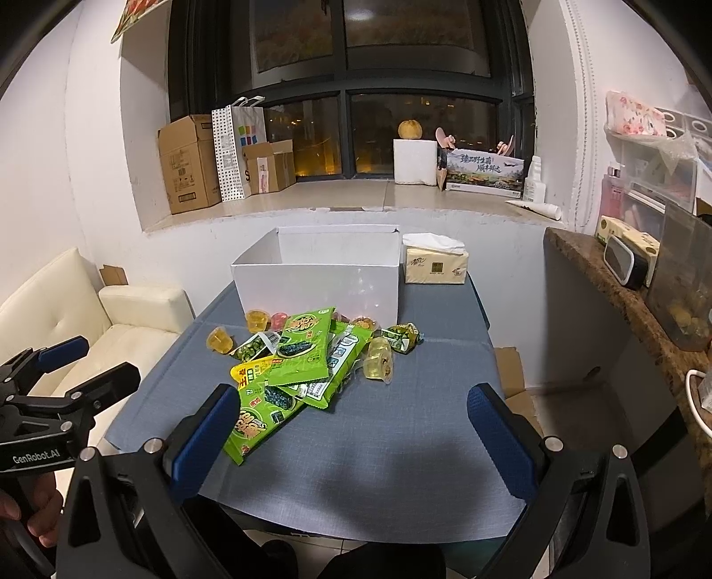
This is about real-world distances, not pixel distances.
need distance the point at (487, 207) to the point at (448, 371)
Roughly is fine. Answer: about 55 centimeters
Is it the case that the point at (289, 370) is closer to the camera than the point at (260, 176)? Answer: yes
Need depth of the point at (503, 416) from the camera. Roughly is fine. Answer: about 8 centimeters
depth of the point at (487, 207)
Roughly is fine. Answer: about 68 centimeters
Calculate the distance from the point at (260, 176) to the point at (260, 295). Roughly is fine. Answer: about 73 centimeters
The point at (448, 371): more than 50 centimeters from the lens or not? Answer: no
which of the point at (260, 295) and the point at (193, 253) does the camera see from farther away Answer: the point at (193, 253)
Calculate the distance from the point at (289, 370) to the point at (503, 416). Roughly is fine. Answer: about 27 centimeters
